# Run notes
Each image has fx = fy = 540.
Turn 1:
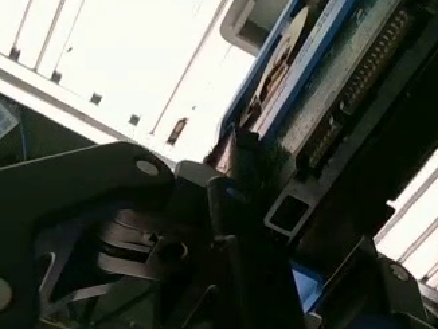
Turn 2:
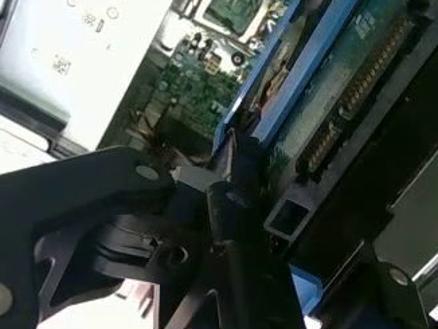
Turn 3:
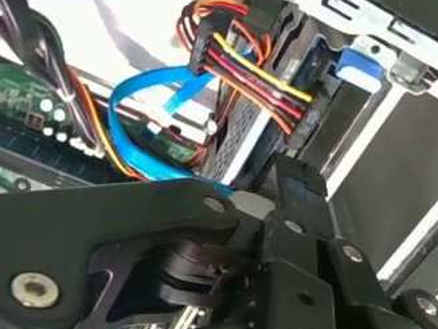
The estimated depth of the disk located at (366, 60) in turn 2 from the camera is 11.3 centimetres.
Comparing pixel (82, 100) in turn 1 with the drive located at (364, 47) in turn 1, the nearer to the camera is the drive located at (364, 47) in turn 1.
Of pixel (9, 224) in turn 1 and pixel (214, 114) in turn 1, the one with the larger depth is pixel (214, 114) in turn 1.
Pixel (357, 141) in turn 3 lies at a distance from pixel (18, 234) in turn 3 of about 16.0 centimetres.
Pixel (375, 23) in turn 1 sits 11.5 centimetres from the camera.
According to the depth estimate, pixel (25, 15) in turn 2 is 32.4 centimetres from the camera.
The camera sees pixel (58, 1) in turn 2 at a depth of 31.8 centimetres.
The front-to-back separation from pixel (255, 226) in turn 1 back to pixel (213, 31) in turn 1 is 37.7 centimetres.
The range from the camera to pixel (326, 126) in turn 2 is 11.9 centimetres.
